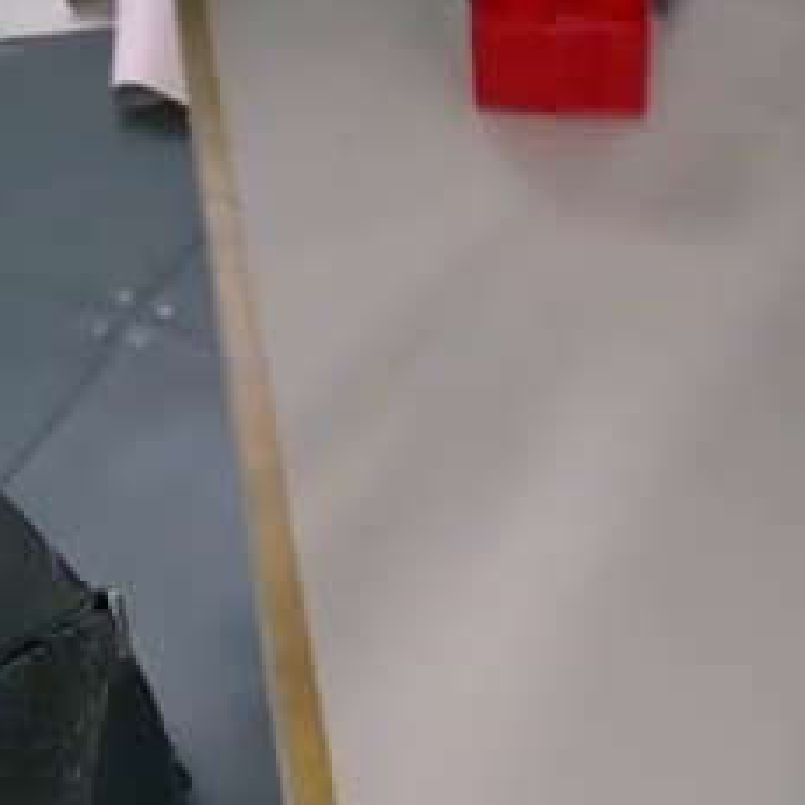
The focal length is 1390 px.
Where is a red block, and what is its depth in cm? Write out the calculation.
Location: (561, 15)
Endpoints: (474, 17), (649, 17)
Apparent size = 649 - 474 = 175 px
True size ~ 3.2 cm
Depth = focal length * true size / apparent size = 1390 * 3.2 / 175 = 25.4 cm
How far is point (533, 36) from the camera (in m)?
0.251
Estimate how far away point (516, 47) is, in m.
0.253
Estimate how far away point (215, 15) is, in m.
0.278
